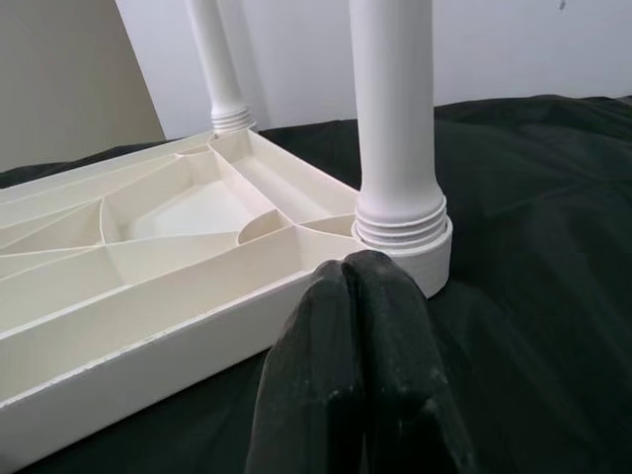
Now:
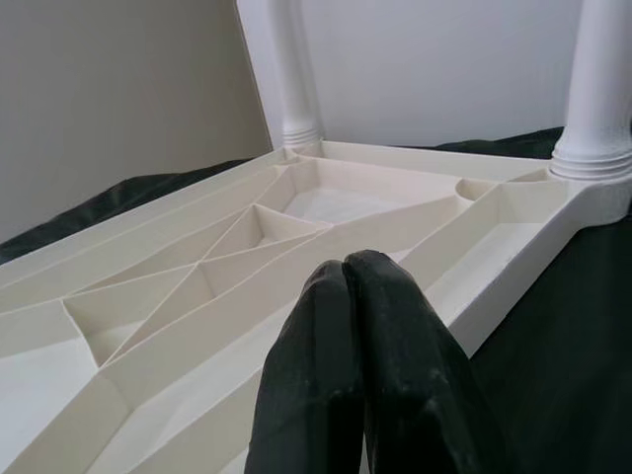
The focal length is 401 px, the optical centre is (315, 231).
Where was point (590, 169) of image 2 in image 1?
moved
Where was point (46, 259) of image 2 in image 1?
out of view
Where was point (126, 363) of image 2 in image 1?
out of view
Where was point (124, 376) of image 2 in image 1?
out of view
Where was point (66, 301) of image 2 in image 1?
out of view
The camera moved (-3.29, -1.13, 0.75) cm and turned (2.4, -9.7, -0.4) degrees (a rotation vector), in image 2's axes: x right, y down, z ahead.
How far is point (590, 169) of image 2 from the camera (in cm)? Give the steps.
Match in image 1: it moved, so can't triangulate
Depth: about 23.8 cm
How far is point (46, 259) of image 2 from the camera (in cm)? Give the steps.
Match in image 1: out of view, so can't triangulate
Depth: about 28.8 cm
